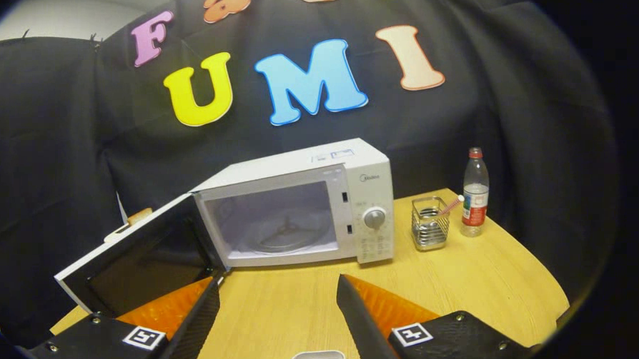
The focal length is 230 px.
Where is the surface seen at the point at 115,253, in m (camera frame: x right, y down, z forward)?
(-0.260, 0.110, 0.203)

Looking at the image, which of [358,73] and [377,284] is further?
[358,73]

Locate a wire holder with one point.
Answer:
(430, 222)

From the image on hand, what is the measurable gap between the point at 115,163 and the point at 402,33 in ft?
4.308

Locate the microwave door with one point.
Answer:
(141, 266)

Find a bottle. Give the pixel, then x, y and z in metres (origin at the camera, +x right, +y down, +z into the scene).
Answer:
(474, 193), at (0.322, 0.026, 0.402)

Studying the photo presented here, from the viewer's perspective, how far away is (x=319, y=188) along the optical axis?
18.03 inches

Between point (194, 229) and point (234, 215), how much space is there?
144mm

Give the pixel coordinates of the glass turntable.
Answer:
(283, 238)

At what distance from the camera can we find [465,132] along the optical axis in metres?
0.632

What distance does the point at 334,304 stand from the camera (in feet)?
1.105

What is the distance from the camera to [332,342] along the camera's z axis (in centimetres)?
25.5

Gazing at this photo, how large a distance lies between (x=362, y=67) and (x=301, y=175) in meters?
0.533

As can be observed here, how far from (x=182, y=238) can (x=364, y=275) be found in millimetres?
343

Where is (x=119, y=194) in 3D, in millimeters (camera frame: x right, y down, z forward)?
(-929, 72, 804)

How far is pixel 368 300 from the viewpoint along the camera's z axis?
10.6 centimetres

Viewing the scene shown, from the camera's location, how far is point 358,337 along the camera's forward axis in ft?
0.295

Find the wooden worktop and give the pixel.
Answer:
(279, 302)

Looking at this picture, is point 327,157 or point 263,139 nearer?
point 327,157

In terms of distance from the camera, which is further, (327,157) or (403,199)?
(403,199)

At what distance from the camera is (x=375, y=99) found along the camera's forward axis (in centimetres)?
69.6

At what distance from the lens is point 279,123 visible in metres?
0.768
